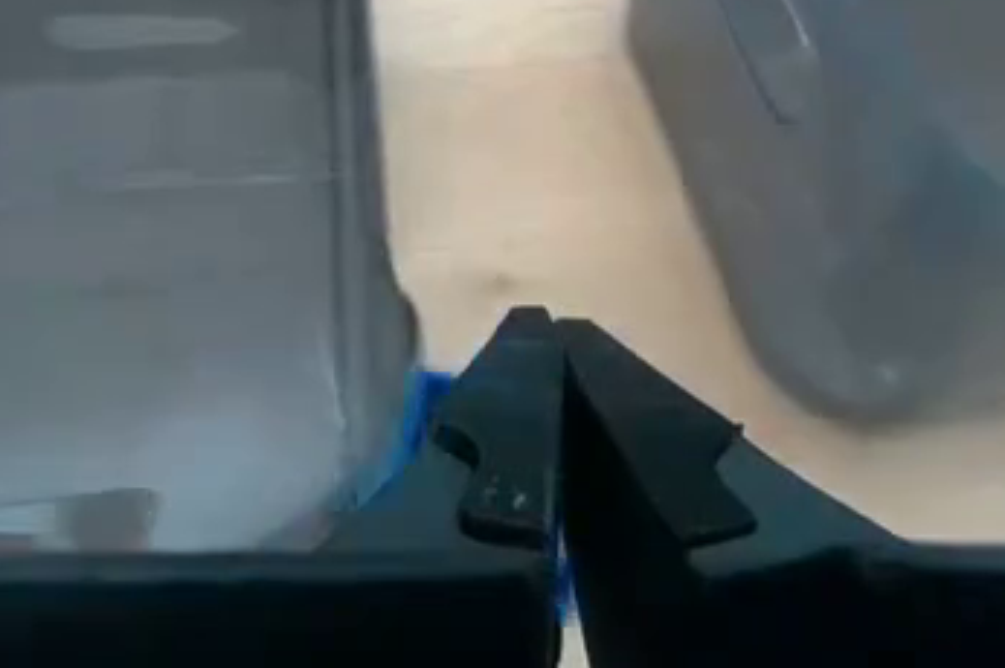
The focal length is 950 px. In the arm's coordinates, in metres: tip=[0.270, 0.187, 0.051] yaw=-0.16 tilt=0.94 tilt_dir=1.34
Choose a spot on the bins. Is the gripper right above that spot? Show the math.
Bins: pixel (76, 227)
Spot straight below the gripper: (481, 531)
Gap right in the image ≈ -0.084 m
Gap up in the image ≈ 0.060 m
Image right, in the arm's axes = (cos(yaw), sin(yaw)) = (cos(-0.16), sin(-0.16)) = (0.987, -0.159)
Image up, in the arm's axes = (-sin(yaw), cos(yaw)) = (0.159, 0.987)
Move = gap right × image right + gap up × image up = -0.084 × (0.987, -0.159) + 0.060 × (0.159, 0.987) = (-0.073, 0.073) m
New position = tip + move = (0.270, 0.187) + (-0.073, 0.073) = (0.197, 0.260) m
Distance to move = √((-0.073)² + 0.073²) = 0.103 m
Lined up (within 0.02 m)? 0.103 ≥ 0.02, so no
